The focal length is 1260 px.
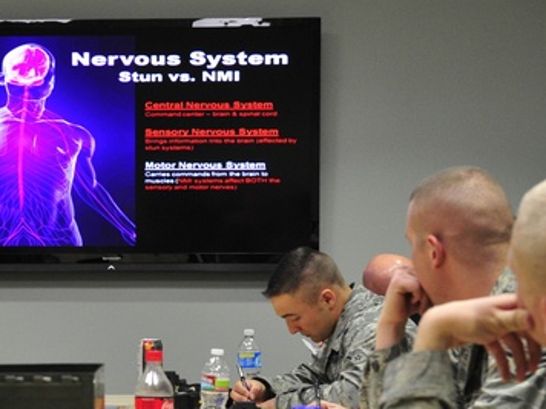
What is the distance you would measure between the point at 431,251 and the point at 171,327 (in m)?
2.98

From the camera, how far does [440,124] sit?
19.2ft

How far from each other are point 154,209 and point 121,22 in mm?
839

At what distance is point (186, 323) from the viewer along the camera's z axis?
5733 millimetres

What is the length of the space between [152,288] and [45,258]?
514 millimetres

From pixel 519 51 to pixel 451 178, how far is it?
3166 millimetres

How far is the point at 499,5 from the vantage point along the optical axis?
5904 millimetres

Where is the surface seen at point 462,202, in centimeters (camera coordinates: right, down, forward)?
(41, 0, 285)

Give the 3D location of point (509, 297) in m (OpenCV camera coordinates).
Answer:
(0.40, 0.16, 2.23)

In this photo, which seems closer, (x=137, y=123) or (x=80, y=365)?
(x=80, y=365)

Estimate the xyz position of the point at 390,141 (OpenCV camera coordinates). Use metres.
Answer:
(0.52, -0.28, 5.83)

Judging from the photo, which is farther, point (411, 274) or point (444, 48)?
point (444, 48)

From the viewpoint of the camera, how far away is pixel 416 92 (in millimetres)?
5863

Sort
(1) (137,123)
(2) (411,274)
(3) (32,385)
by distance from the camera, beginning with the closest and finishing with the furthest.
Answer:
(3) (32,385) < (2) (411,274) < (1) (137,123)

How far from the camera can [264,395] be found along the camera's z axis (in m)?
4.41

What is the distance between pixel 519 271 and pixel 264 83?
381cm

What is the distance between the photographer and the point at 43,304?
5.69 meters

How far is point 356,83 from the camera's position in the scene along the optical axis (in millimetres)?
5824

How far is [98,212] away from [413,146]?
145 cm

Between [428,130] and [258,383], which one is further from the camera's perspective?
[428,130]

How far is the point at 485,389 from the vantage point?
2.35 metres

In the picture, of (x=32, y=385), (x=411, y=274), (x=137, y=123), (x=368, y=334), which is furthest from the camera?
(x=137, y=123)

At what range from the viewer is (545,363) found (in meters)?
2.27
